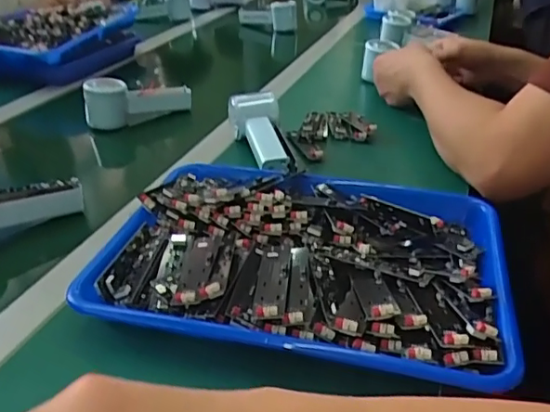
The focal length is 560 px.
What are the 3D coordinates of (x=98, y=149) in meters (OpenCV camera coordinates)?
(-0.255, -0.081, 0.800)

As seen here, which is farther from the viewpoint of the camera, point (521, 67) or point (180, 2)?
point (180, 2)

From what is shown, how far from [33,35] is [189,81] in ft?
2.37

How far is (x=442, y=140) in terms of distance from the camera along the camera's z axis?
64.4 cm

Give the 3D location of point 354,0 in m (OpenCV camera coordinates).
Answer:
(0.218, -0.566, 1.528)

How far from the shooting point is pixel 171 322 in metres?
0.40

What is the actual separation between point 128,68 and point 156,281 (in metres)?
0.74

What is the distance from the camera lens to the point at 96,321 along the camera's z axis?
41.5 cm

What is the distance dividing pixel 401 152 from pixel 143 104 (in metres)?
0.37

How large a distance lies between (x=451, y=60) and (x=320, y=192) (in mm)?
447

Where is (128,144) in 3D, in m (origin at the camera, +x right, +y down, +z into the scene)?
(-0.216, -0.091, 0.820)

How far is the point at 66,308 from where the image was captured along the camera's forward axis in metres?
0.41

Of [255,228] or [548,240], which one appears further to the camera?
[548,240]

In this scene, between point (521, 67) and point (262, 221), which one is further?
point (521, 67)

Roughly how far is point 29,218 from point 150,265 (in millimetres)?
175

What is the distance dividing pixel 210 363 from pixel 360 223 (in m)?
0.20

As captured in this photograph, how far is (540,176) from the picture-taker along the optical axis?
57.3cm

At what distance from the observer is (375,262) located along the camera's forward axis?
1.514 ft

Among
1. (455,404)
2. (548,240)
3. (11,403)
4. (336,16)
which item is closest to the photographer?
(455,404)

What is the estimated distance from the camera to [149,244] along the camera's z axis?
493 millimetres

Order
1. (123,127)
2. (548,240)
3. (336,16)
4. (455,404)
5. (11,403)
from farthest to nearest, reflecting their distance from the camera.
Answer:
(336,16) > (123,127) > (548,240) > (11,403) > (455,404)

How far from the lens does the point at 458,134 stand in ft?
2.02

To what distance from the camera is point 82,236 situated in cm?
59.3
